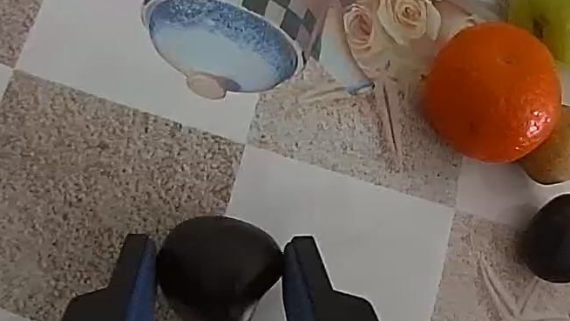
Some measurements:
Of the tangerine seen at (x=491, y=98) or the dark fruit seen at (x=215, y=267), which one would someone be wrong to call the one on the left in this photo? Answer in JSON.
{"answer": "the tangerine"}
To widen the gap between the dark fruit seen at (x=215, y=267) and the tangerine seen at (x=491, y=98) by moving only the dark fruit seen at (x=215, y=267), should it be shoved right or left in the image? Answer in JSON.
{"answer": "left"}
